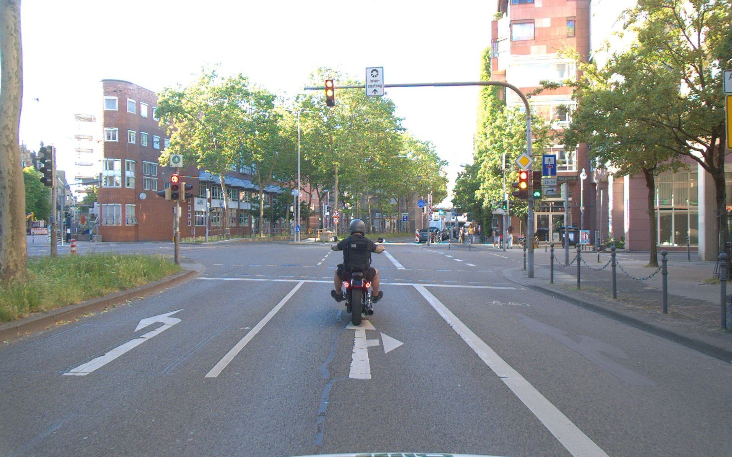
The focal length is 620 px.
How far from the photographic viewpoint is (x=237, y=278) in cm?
1742

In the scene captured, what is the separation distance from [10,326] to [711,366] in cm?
894

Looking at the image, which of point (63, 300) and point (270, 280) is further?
point (270, 280)

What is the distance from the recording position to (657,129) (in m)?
17.0

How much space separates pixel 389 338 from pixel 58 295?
6098mm

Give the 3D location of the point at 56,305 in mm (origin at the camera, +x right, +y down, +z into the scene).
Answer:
(-5136, 1246, 10009)

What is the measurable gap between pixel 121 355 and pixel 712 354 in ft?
23.6

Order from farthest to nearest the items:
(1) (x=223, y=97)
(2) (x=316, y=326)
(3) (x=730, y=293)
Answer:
(1) (x=223, y=97), (3) (x=730, y=293), (2) (x=316, y=326)

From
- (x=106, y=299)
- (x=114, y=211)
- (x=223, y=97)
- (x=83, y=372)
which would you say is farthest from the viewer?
(x=114, y=211)

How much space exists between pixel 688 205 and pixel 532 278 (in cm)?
3016

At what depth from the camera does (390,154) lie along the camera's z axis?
78.4 metres

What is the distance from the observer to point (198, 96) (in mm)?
64599

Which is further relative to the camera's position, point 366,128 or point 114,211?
point 114,211

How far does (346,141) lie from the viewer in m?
56.9

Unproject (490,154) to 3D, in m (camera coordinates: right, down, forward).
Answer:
(9.56, -5.44, 49.45)

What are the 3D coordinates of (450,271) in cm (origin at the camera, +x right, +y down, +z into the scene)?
(255, 145, 2005)

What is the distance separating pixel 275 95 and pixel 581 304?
171 ft

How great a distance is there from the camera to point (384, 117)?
62.6m

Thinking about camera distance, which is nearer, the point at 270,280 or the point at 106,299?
the point at 106,299

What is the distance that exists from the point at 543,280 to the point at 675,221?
39848 millimetres

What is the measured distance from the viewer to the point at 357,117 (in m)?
60.2

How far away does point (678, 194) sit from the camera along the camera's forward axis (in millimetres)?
43034

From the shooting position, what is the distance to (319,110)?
5808 centimetres
